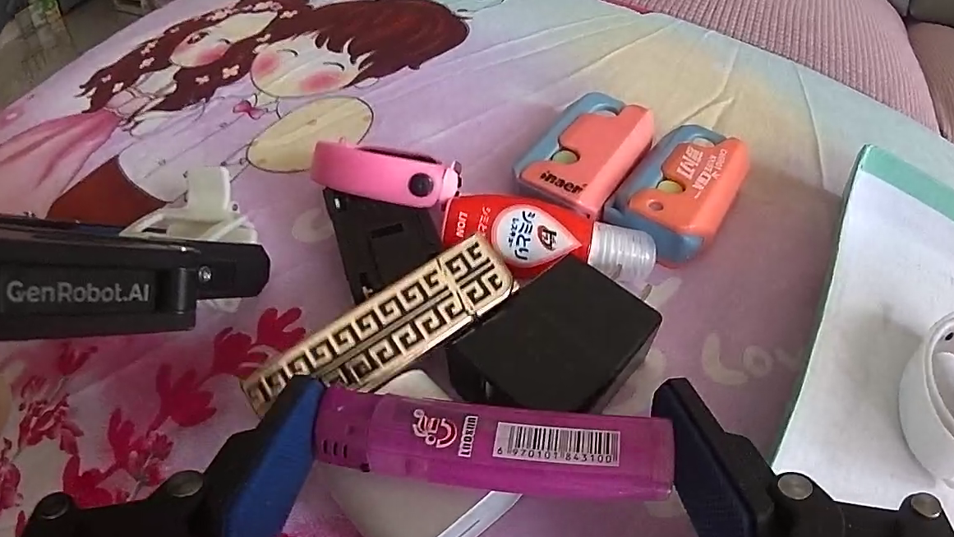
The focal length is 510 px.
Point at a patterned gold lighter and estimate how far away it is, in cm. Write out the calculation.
Position in the image: (385, 323)
Opposite edges: (358, 305), (402, 372)
Apparent size = √((402 − 358)² + (372 − 305)²) = 80 px
True size ≈ 2.1 cm
Depth = focal length × true size ÷ apparent size = 510 × 2.1 ÷ 80 = 13.4 cm
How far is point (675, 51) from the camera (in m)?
0.289
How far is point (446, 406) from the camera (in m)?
0.106
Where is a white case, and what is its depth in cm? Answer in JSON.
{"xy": [418, 520], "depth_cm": 10.3}
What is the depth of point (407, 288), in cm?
13.5
